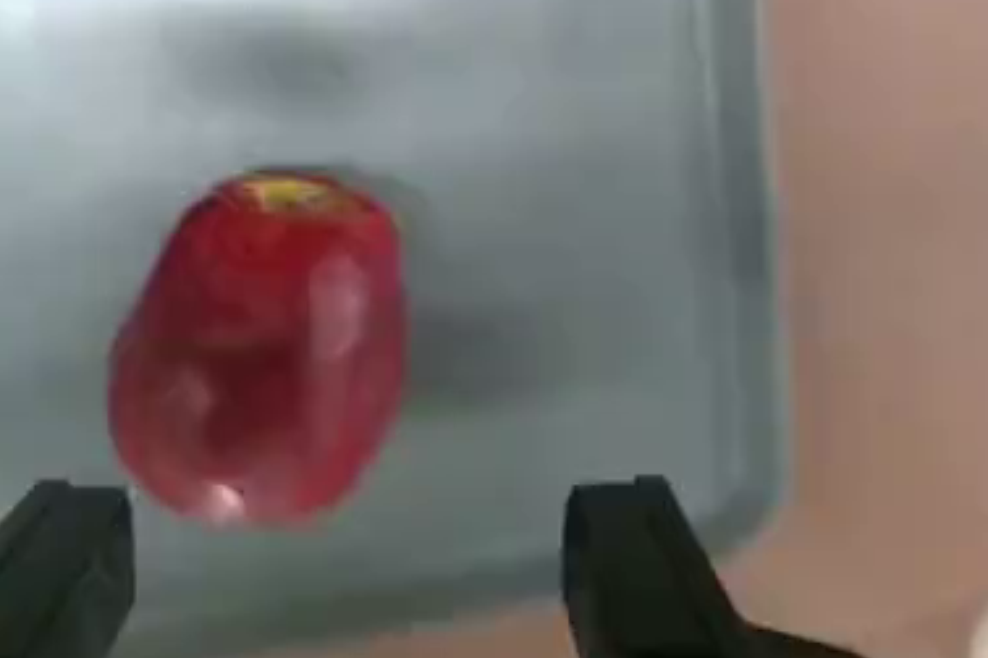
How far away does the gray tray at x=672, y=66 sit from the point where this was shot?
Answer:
About 11.7 inches.
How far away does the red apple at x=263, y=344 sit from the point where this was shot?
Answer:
About 9.4 inches.
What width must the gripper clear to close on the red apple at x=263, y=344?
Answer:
About 2.8 inches.
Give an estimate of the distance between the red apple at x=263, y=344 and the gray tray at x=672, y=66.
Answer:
About 5.7 inches.
